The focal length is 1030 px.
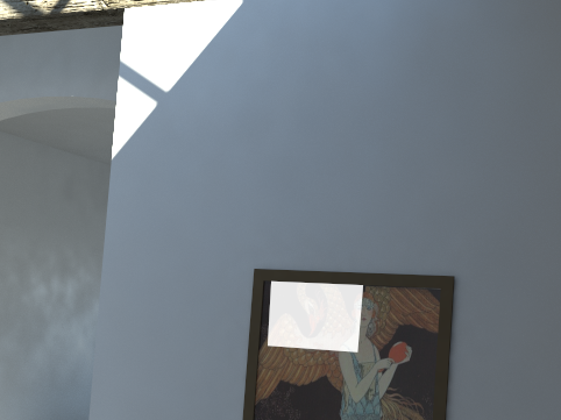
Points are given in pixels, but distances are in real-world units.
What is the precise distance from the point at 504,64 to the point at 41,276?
22.0 ft

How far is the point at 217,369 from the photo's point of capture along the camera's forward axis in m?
3.67

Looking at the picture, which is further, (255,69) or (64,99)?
(64,99)

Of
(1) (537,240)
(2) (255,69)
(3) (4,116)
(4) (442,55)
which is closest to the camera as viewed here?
(1) (537,240)

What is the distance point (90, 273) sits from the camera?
994cm

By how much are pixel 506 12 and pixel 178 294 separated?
4.99 feet

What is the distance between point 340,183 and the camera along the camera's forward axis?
3561 millimetres

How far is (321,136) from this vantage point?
3.62 m

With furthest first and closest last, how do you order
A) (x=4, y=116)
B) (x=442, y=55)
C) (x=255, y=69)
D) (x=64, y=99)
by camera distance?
(x=4, y=116)
(x=64, y=99)
(x=255, y=69)
(x=442, y=55)

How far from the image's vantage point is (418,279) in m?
3.37

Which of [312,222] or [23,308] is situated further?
[23,308]

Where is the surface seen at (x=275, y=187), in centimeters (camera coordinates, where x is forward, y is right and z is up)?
(368, -2, 8)

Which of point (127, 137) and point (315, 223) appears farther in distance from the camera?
point (127, 137)

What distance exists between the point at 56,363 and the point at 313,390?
644 cm

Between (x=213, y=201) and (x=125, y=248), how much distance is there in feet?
1.36

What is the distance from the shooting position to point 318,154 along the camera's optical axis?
362 cm

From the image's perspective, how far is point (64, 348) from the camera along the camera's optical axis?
9.60 metres

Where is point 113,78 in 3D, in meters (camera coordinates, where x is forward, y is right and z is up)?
(5.69, -0.91, 0.71)

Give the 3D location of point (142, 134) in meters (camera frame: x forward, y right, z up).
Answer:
(3.98, -0.53, 0.29)

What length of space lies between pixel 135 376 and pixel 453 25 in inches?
67.1

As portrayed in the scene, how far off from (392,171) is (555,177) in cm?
55

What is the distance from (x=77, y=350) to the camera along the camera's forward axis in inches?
384

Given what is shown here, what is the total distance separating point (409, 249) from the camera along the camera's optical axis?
3.41 meters
